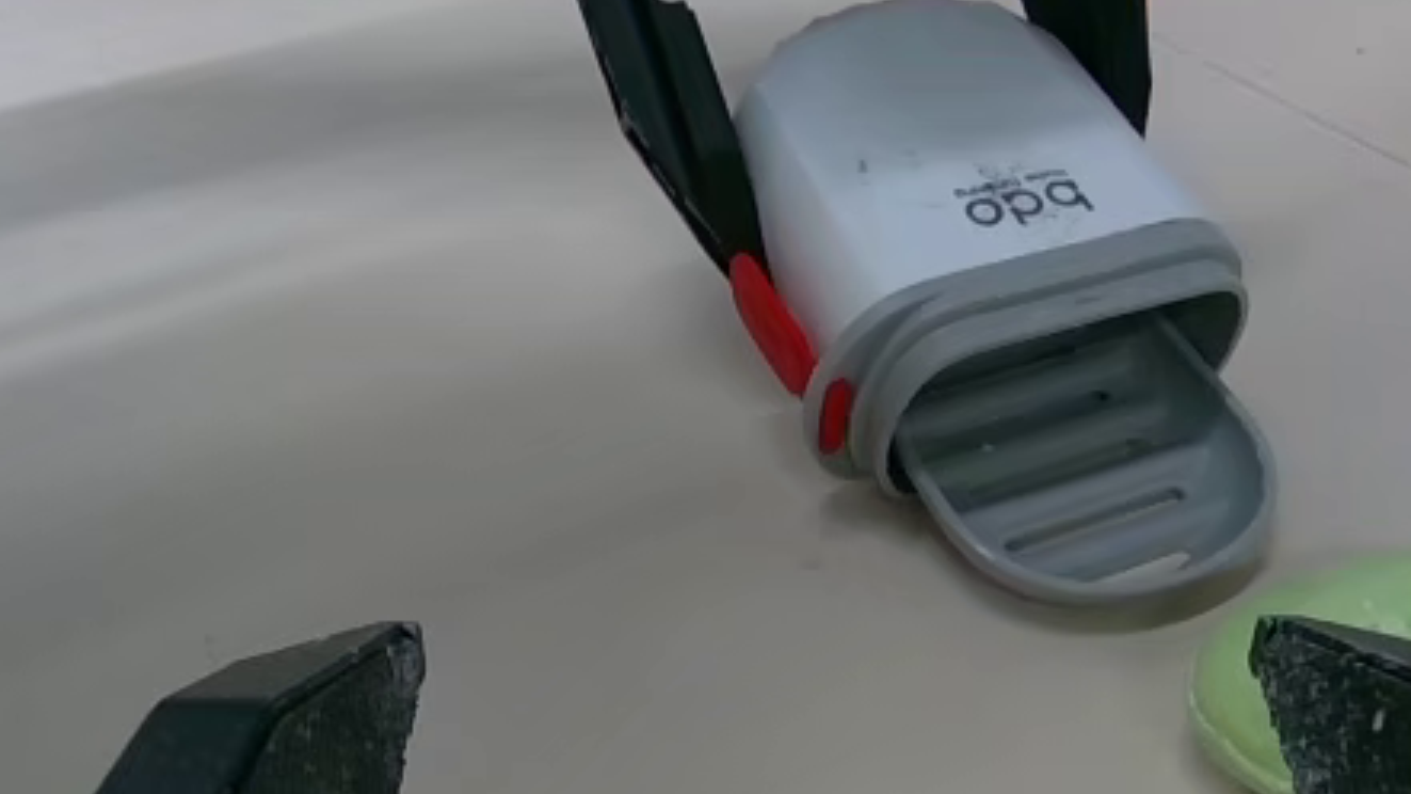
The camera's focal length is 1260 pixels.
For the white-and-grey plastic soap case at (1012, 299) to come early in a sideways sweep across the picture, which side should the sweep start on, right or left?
Right.
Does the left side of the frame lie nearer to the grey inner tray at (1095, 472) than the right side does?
No.
